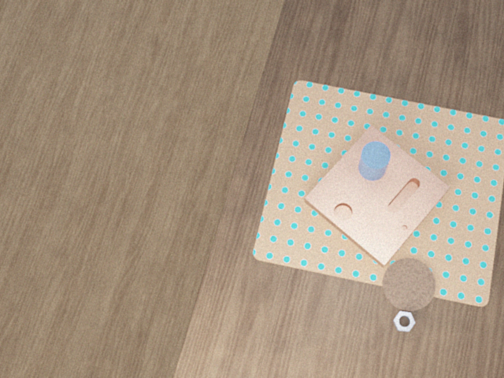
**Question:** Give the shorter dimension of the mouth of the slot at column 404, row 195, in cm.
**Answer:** about 2.2cm

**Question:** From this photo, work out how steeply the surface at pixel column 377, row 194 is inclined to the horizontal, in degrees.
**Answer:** about 0°

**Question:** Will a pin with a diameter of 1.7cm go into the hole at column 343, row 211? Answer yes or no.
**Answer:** yes

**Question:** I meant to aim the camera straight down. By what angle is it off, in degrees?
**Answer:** about 18°

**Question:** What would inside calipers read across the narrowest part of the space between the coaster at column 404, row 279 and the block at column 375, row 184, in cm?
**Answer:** about 0.6cm

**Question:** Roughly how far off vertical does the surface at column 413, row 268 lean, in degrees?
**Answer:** about 90°

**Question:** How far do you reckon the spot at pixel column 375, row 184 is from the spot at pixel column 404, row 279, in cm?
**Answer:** about 18.1cm

